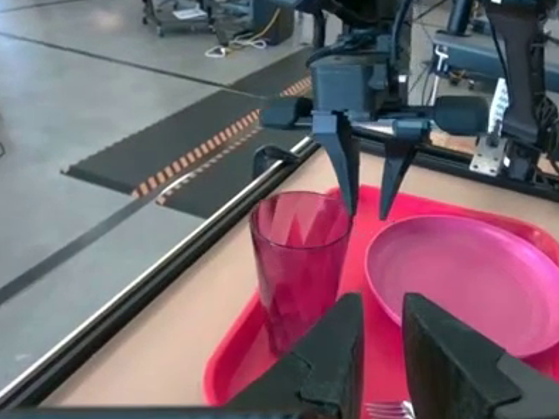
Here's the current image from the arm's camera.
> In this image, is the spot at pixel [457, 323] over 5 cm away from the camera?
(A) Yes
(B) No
A
